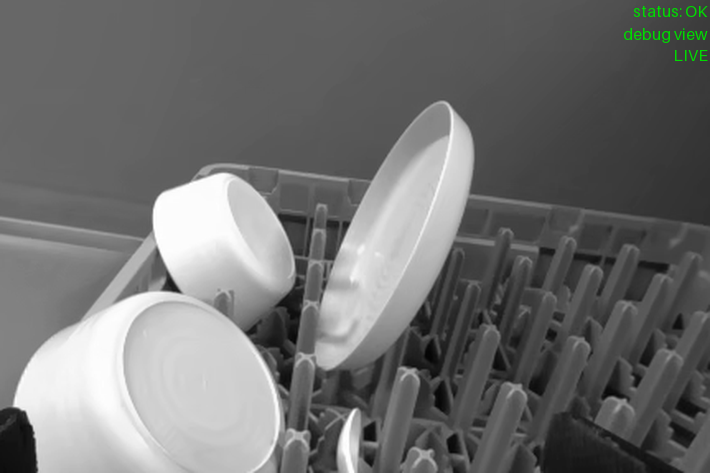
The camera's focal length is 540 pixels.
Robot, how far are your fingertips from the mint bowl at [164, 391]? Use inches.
4.9 inches

